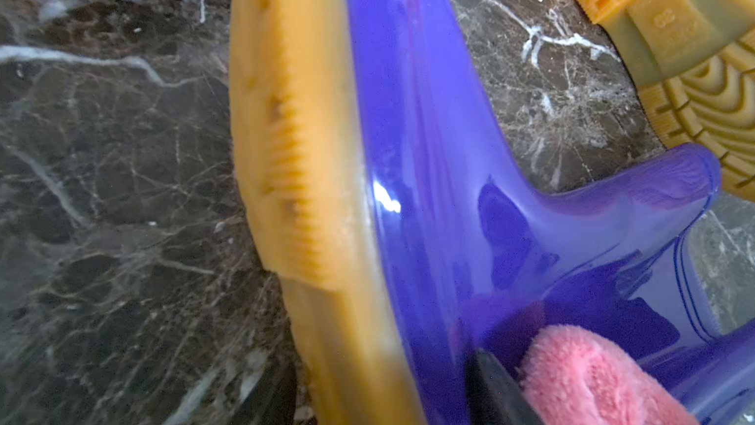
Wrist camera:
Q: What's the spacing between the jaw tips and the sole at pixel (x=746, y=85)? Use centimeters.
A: About 26.7 cm from the sole at pixel (x=746, y=85).
